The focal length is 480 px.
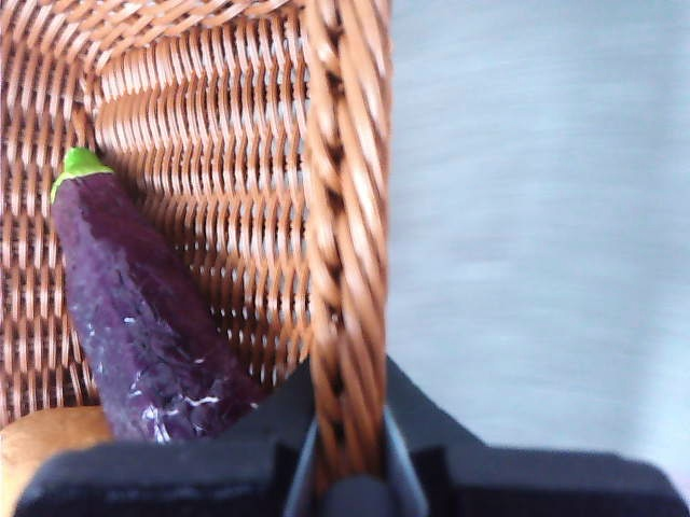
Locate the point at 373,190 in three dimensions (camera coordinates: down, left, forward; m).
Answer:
(-0.012, -0.004, 0.090)

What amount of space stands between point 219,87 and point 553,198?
162 mm

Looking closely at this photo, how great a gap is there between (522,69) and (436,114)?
0.160 ft

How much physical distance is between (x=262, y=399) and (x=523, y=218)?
0.156 m

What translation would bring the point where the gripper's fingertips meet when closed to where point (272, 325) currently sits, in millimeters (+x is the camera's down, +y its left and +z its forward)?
(-1, 29, 43)

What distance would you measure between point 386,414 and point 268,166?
0.379 feet

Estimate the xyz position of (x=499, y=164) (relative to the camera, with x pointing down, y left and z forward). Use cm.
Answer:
(-4.8, -7.6, 25.2)

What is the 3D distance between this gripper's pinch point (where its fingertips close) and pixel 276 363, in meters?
0.051

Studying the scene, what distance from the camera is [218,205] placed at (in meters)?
0.191

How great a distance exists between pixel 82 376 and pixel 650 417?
0.826 feet

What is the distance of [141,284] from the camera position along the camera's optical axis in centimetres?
17.0

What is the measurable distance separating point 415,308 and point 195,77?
152 millimetres

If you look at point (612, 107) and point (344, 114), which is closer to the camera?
point (344, 114)

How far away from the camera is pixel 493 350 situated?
0.782ft

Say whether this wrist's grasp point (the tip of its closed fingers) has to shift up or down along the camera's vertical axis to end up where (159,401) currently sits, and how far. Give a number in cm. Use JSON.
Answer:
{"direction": "down", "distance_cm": 1.9}

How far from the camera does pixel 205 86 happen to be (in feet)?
0.645

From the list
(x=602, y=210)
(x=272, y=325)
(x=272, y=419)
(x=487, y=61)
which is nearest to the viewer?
(x=272, y=419)

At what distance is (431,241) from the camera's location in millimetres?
260

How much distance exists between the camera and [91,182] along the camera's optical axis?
7.84 inches

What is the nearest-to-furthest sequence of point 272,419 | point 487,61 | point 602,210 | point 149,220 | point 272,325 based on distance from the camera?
point 272,419 → point 272,325 → point 149,220 → point 602,210 → point 487,61

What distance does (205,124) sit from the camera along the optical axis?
0.639ft

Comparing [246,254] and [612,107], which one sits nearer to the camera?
[246,254]

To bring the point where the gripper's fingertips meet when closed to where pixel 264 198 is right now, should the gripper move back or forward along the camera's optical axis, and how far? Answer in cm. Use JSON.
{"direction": "forward", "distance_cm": 4.6}

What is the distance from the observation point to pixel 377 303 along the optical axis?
3.59 inches

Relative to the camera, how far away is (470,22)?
272 millimetres

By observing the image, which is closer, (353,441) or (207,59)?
(353,441)

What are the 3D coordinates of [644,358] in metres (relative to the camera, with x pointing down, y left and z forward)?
(0.044, -0.126, 0.212)
